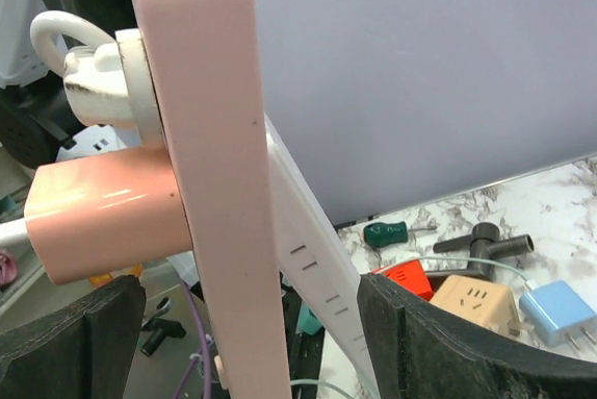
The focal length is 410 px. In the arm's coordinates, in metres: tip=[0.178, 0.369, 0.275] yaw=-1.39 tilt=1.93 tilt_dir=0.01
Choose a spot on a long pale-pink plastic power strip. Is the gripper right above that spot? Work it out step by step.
Long pale-pink plastic power strip: pixel (212, 185)
Going straight down, the gripper lands at: (272, 321)
Error right in the picture ≈ 0.009 m, ignoring height (the point only appears left of the landing spot because of the viewpoint)
Error up in the picture ≈ -0.013 m, ignoring height (the point only appears above the landing spot because of the viewpoint)
Picture right, in the arm's axes = (cos(yaw), sin(yaw)) = (cos(-1.39), sin(-1.39)) = (0.180, -0.984)
Picture up, in the arm's axes = (-sin(yaw), cos(yaw)) = (0.984, 0.180)
Move = error right × picture right + error up × picture up = 0.009 × (0.180, -0.984) + (-0.013) × (0.984, 0.180) = (-0.011, -0.011) m
Target = tip + move = (0.178, 0.369) + (-0.011, -0.011) = (0.167, 0.358) m
Distance to move = √((-0.011)² + (-0.011)²) = 0.016 m
Lined up (within 0.02 m)? 0.016 < 0.02, so yes
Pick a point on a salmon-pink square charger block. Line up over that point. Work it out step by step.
Salmon-pink square charger block: pixel (108, 222)
Going straight down, the gripper lands at: (272, 321)
Error right in the picture ≈ -0.019 m
Error up in the picture ≈ -0.023 m, ignoring height (the point only appears above the landing spot because of the viewpoint)
Picture right, in the arm's axes = (cos(yaw), sin(yaw)) = (cos(-1.39), sin(-1.39)) = (0.180, -0.984)
Picture up, in the arm's axes = (-sin(yaw), cos(yaw)) = (0.984, 0.180)
Move = error right × picture right + error up × picture up = -0.019 × (0.180, -0.984) + (-0.023) × (0.984, 0.180) = (-0.026, 0.015) m
Target = tip + move = (0.178, 0.369) + (-0.026, 0.015) = (0.152, 0.384) m
Distance to move = √((-0.026)² + 0.015²) = 0.030 m
Lined up to begin with (within 0.02 m)? 0.030 ≥ 0.02, so no
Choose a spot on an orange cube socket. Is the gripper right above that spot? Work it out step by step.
Orange cube socket: pixel (470, 295)
Going straight down, the gripper lands at: (272, 321)
Error right in the picture ≈ 0.117 m
Error up in the picture ≈ 0.172 m
Picture right, in the arm's axes = (cos(yaw), sin(yaw)) = (cos(-1.39), sin(-1.39)) = (0.180, -0.984)
Picture up, in the arm's axes = (-sin(yaw), cos(yaw)) = (0.984, 0.180)
Move = error right × picture right + error up × picture up = 0.117 × (0.180, -0.984) + 0.172 × (0.984, 0.180) = (0.190, -0.084) m
Target = tip + move = (0.178, 0.369) + (0.190, -0.084) = (0.368, 0.285) m
Distance to move = √(0.190² + (-0.084)²) = 0.208 m
Lined up (within 0.02 m)? 0.208 ≥ 0.02, so no
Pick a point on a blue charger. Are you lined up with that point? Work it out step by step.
Blue charger: pixel (555, 316)
Going straight down, the gripper lands at: (272, 321)
Error right in the picture ≈ 0.172 m
Error up in the picture ≈ 0.145 m
Picture right, in the arm's axes = (cos(yaw), sin(yaw)) = (cos(-1.39), sin(-1.39)) = (0.180, -0.984)
Picture up, in the arm's axes = (-sin(yaw), cos(yaw)) = (0.984, 0.180)
Move = error right × picture right + error up × picture up = 0.172 × (0.180, -0.984) + 0.145 × (0.984, 0.180) = (0.174, -0.143) m
Target = tip + move = (0.178, 0.369) + (0.174, -0.143) = (0.352, 0.226) m
Distance to move = √(0.174² + (-0.143)²) = 0.225 m
Lined up (within 0.02 m)? 0.225 ≥ 0.02, so no
